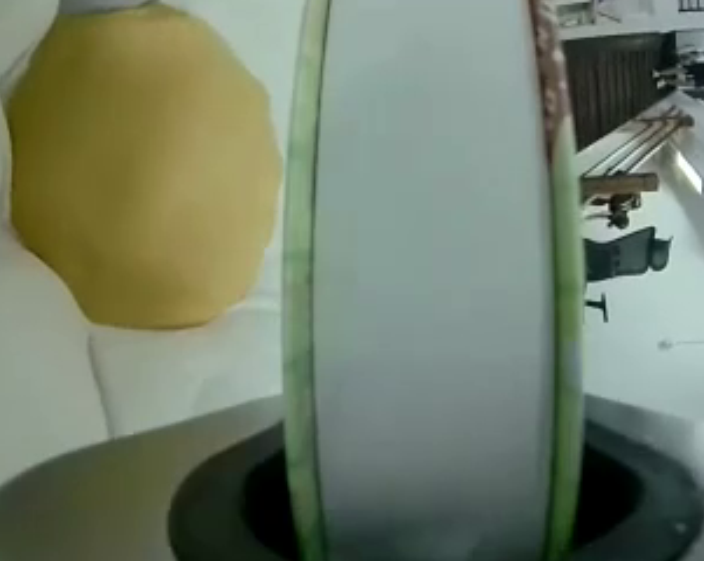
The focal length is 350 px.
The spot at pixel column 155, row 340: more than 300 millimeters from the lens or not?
yes
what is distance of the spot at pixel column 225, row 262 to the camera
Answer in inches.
Approximately 18.6 inches.
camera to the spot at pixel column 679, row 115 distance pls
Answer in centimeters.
The depth is 359.4 centimeters.
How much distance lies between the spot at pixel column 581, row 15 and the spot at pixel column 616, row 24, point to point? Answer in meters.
~0.440 meters
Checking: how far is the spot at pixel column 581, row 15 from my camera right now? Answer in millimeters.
Maybe 2291 millimeters.
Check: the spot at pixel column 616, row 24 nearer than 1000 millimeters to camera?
no
